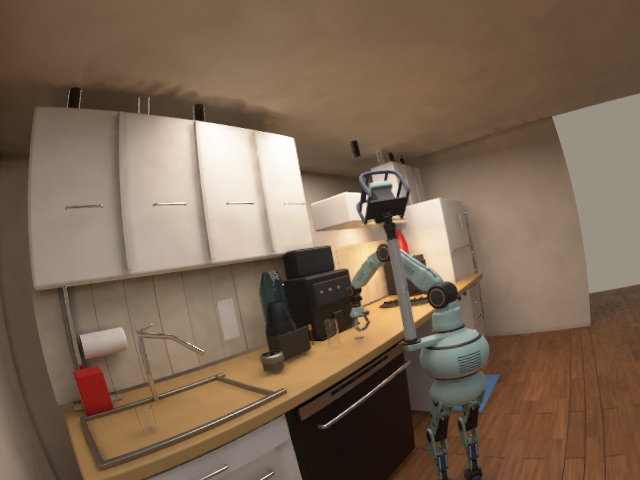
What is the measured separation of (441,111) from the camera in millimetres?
2790

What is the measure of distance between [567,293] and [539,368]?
125.3 cm

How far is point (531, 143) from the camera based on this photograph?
3.301 metres

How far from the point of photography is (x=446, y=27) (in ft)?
4.931

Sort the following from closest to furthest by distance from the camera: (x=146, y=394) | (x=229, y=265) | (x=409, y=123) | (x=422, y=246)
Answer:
1. (x=146, y=394)
2. (x=229, y=265)
3. (x=409, y=123)
4. (x=422, y=246)

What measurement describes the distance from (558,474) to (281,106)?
3012 millimetres

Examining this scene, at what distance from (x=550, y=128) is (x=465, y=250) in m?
1.891

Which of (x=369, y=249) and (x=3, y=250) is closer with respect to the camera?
(x=3, y=250)

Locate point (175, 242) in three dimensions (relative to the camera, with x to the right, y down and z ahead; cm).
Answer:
(-76.5, 1.3, 161.5)

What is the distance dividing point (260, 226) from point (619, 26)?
296.9 cm

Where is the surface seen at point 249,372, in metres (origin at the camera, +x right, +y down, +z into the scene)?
(-0.365, 0.687, 1.571)

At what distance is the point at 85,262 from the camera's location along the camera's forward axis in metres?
1.236

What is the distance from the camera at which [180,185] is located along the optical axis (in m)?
1.688

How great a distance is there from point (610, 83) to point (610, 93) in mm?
363

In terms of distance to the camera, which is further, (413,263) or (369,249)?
(369,249)

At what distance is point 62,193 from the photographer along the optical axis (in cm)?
118.6

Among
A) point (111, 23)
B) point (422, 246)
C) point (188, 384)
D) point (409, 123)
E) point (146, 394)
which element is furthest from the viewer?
point (422, 246)

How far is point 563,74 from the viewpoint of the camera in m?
2.036

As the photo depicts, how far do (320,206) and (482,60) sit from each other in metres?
1.811

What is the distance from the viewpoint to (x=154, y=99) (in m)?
1.735

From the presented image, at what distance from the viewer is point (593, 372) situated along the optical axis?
1.966 meters

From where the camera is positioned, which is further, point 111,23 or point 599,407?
point 599,407

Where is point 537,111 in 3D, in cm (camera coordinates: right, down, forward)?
(246.0, -145.4, 292.5)
